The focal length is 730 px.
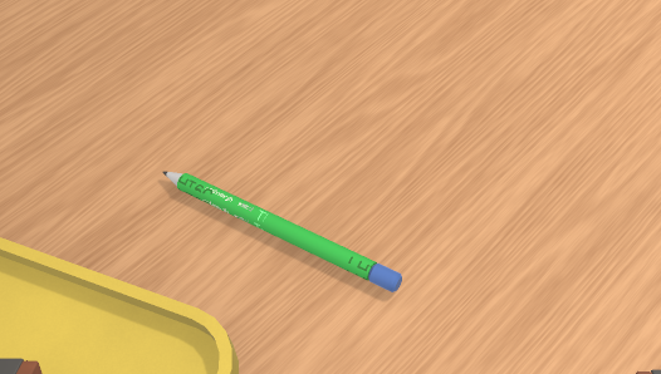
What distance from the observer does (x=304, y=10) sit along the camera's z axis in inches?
14.53

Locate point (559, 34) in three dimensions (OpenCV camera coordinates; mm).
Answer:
(108, -72, 340)

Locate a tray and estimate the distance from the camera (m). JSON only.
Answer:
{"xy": [86, 338], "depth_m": 0.271}

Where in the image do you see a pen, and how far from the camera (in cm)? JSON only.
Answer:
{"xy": [288, 231], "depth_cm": 28.3}

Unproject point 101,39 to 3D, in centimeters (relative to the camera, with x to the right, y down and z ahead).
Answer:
(-11.4, -7.3, 37.2)

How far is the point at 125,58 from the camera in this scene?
14.27 inches

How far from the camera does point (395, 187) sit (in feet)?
0.981

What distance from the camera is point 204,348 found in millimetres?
263

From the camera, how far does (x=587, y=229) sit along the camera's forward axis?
27.7cm

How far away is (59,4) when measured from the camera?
0.392 m

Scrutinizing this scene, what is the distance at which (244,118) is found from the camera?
33.1 centimetres

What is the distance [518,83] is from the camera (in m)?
0.325
